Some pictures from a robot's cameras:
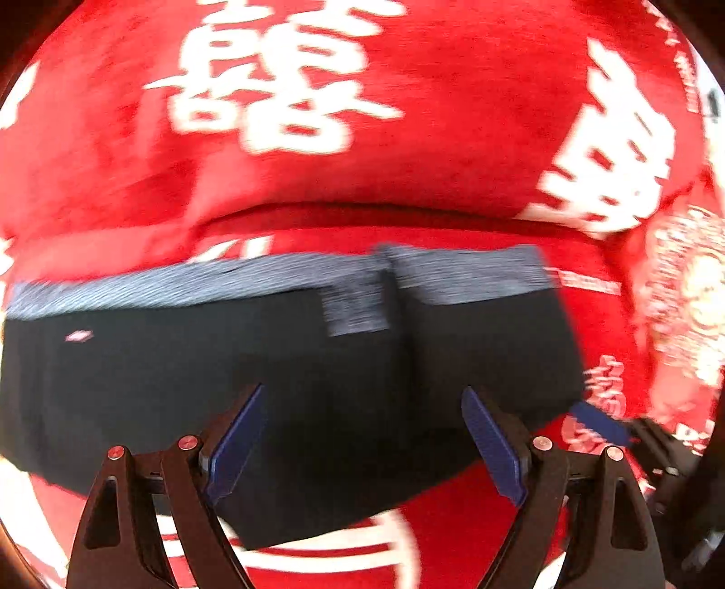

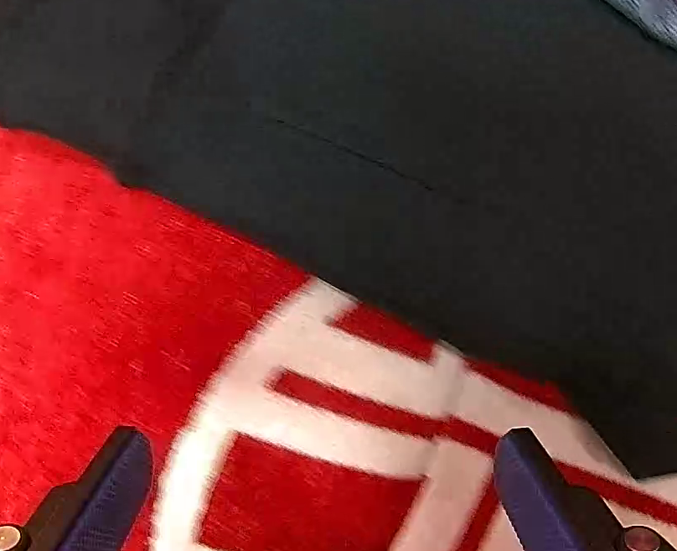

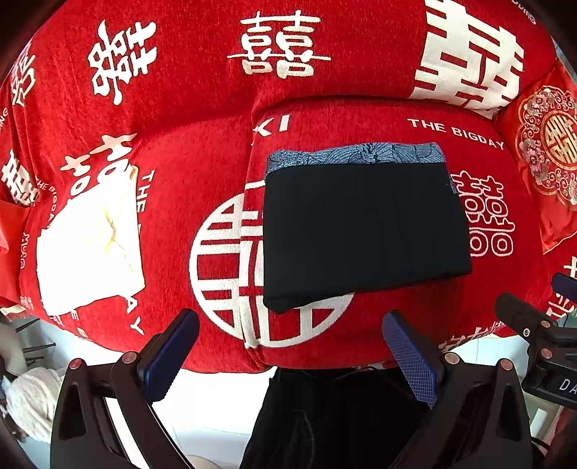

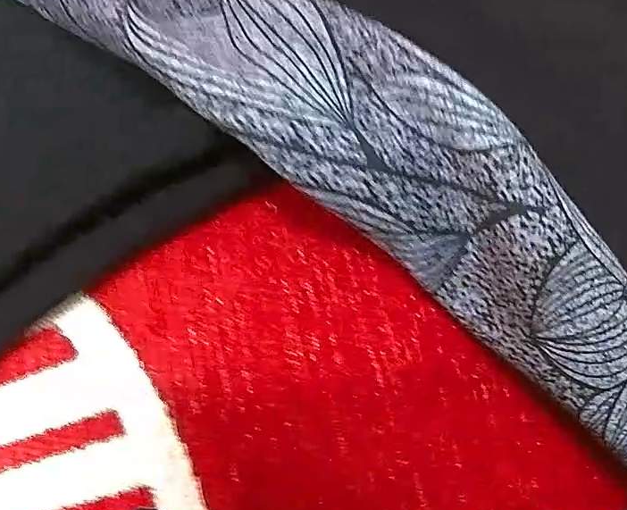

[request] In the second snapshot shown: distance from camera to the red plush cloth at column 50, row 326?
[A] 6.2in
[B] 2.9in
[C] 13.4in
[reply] A
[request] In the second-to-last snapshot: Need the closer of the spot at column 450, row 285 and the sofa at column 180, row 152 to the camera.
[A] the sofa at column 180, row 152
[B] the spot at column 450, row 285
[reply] B
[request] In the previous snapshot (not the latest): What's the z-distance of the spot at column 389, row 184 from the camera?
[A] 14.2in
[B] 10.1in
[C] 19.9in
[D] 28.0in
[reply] B
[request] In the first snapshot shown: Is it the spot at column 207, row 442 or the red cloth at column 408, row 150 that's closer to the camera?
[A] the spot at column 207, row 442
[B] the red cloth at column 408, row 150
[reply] A
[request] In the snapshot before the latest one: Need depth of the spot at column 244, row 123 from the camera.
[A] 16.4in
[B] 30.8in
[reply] A
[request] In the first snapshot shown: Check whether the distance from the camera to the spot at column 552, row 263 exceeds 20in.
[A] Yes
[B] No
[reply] B
